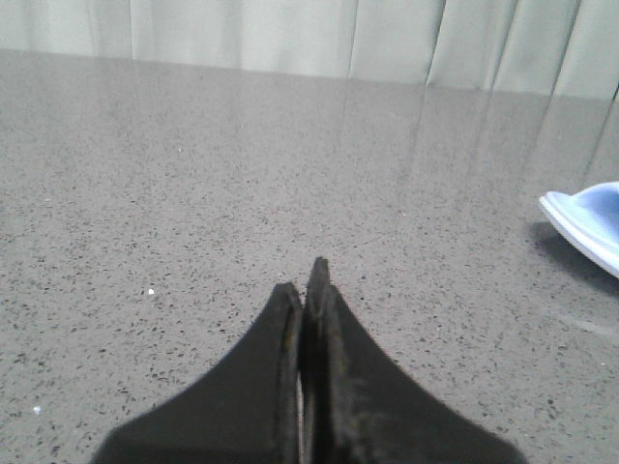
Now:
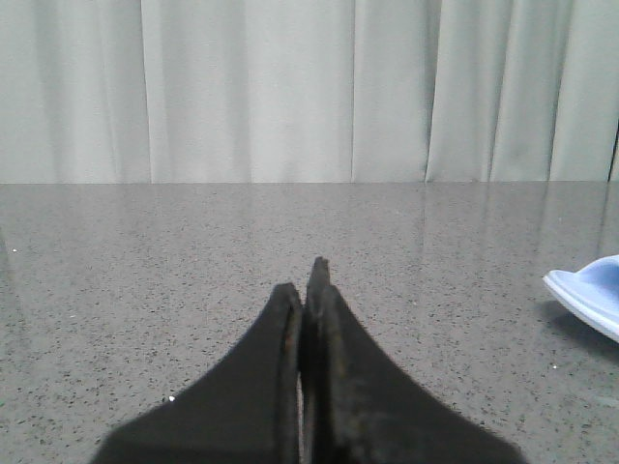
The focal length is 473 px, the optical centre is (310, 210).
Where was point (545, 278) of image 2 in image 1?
[542, 200]
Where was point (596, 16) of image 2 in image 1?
out of view
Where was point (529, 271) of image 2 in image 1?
[522, 189]
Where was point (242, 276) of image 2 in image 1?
[228, 172]
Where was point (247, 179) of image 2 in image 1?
[236, 64]
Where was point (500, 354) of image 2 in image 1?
[485, 271]
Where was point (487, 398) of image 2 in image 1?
[469, 314]
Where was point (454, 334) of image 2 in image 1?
[440, 248]
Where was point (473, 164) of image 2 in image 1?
[478, 70]
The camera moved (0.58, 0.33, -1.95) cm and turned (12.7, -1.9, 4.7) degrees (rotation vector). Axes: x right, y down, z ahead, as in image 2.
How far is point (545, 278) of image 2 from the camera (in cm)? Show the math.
Same point in image 1: (542, 200)
Lens distortion: small
Corrected for the turn = (542, 200) rotated by (-12.7, 1.9, -4.7) degrees = (568, 286)
Parallax in x = 568 - 545 = 23 px
Pixels from centre = 568 - 310 = 258 px
Depth = (focal length · move right - pixels from centre · move ahead) / parallax = (473 · 0.58 - 258 · (-1.95)) / 23 = (274.34 - (-503.1)) / 23 = 777.44 / 23 = 33.8 cm
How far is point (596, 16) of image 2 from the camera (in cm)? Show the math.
Same point in image 1: out of view, so can't triangulate
Depth by eye ≈ 67.9 cm
